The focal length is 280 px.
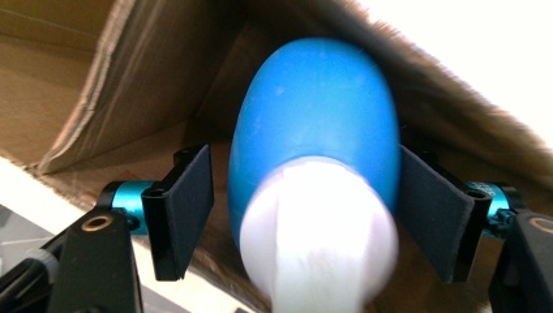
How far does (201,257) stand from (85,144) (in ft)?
0.20

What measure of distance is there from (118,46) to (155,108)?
63mm

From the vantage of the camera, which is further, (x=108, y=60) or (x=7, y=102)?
(x=7, y=102)

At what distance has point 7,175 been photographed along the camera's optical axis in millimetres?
272

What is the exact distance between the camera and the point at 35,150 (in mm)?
99

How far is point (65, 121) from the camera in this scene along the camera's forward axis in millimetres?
125

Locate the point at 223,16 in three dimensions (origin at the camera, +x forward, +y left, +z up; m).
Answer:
(0.171, 0.032, 0.085)

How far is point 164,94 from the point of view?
0.15 meters

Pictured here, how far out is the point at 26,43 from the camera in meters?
0.17

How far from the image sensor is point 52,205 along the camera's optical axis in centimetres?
27.9

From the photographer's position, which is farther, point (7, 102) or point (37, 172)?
point (7, 102)

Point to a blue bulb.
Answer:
(317, 111)

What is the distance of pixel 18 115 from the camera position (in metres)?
0.11

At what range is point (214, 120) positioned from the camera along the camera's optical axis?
0.24 m

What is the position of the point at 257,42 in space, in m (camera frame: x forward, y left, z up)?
(0.226, 0.015, 0.091)

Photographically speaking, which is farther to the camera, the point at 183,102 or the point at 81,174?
the point at 183,102

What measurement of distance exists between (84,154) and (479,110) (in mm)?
136

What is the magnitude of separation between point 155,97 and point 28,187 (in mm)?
235
